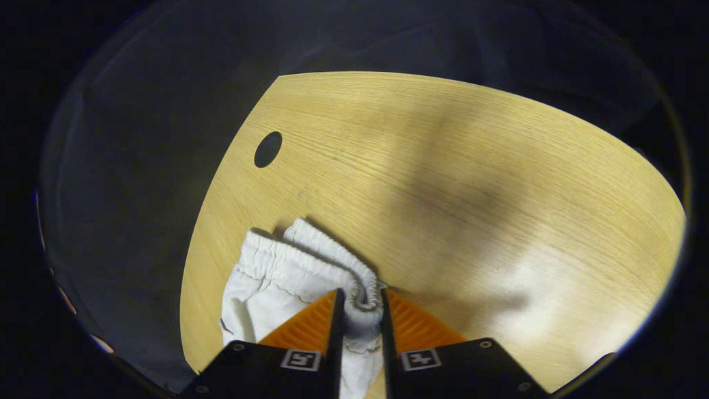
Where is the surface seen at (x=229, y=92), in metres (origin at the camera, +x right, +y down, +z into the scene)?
(-0.232, -0.226, 0.311)

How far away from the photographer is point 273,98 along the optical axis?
13.24 inches

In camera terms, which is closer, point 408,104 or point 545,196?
point 545,196

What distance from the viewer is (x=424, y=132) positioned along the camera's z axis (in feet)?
0.546

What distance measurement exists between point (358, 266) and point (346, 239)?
0.032 m

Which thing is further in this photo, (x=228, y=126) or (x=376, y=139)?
(x=228, y=126)

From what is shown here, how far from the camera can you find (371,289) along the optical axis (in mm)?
129

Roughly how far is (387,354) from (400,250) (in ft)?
0.294

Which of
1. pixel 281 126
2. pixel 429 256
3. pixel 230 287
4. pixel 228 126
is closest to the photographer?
pixel 429 256

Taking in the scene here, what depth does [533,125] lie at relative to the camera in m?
0.118

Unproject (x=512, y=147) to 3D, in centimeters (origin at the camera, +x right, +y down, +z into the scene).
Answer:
(11.5, -4.3, 12.5)

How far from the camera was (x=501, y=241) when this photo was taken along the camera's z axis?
0.115 m

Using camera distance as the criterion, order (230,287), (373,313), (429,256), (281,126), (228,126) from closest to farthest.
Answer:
(373,313) → (429,256) → (230,287) → (281,126) → (228,126)

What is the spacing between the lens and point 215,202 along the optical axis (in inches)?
12.85

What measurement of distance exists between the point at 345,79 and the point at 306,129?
9.7 centimetres

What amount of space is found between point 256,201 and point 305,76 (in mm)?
251

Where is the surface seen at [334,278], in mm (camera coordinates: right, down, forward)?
(-14, 64, 147)

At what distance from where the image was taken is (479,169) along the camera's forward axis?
0.135 m

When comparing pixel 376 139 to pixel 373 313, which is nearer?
pixel 373 313

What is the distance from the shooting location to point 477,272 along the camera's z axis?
0.386ft

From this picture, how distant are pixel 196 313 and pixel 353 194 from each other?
1.459ft

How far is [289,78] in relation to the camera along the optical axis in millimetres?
345

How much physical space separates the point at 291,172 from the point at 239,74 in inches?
10.98
